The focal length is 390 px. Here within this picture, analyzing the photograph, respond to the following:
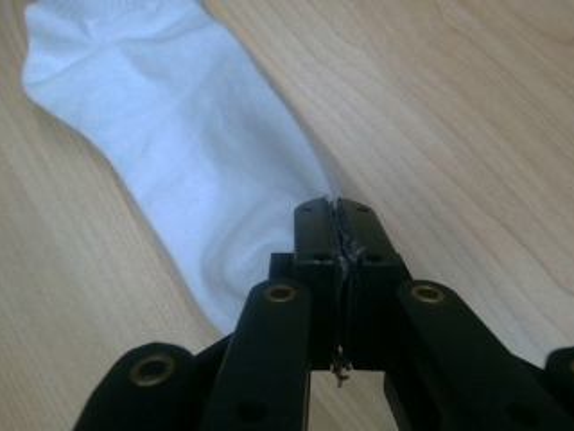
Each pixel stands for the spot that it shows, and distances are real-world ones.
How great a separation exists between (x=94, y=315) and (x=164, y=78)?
0.381 feet

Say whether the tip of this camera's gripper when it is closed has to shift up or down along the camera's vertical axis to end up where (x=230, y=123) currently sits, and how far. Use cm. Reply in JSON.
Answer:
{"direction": "up", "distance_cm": 5.1}

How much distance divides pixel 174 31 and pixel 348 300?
0.175m

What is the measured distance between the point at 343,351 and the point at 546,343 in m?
0.133

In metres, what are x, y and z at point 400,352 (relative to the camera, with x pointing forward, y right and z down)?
(0.073, 0.021, 0.026)

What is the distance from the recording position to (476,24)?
0.674ft

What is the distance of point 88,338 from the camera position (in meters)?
0.172

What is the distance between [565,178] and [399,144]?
0.081 meters

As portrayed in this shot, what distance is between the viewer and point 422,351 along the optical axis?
0.061 metres

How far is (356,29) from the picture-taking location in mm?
206

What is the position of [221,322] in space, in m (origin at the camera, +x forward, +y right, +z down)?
(0.168, -0.028, 0.046)

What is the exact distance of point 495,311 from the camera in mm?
170

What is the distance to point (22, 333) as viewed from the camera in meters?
0.173

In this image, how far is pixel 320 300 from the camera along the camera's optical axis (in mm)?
80

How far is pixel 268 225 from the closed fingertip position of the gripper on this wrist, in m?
0.062

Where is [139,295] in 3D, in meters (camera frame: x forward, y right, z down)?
(0.176, -0.066, 0.036)

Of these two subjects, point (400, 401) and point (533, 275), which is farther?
point (533, 275)

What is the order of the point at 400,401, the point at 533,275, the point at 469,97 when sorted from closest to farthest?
the point at 400,401, the point at 533,275, the point at 469,97

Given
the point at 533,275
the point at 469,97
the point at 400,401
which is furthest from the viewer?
the point at 469,97

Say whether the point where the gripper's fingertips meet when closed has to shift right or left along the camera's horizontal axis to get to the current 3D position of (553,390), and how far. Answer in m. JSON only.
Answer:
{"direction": "right", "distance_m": 0.029}

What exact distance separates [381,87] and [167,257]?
5.29 inches

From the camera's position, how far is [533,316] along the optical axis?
17.0 centimetres

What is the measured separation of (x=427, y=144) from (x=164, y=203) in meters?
0.129

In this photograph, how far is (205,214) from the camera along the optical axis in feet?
0.583

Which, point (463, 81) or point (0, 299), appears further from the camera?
point (463, 81)

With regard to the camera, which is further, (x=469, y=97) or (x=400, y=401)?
(x=469, y=97)

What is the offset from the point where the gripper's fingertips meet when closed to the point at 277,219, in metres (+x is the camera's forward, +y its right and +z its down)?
(0.059, -0.014, -0.004)
